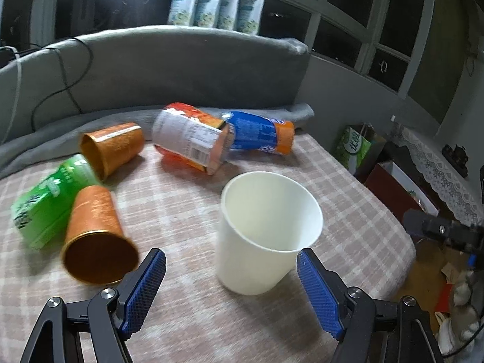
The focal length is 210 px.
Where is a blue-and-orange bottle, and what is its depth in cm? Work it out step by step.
Position in the image: (259, 134)
Endpoints: (255, 150), (259, 115)
Size in pixels = sqrt((259 - 255)^2 + (150 - 115)^2) = 35 px
Physical size ≈ 5.7 cm
Distance = focal length * physical size / size in pixels = 210 * 5.7 / 35 = 34.2 cm
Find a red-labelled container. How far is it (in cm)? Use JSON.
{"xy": [190, 139], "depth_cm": 24.6}
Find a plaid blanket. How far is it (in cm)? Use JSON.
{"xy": [202, 309], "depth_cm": 16.5}
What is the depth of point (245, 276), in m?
0.15
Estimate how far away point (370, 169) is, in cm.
70.3
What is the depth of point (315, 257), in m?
0.10
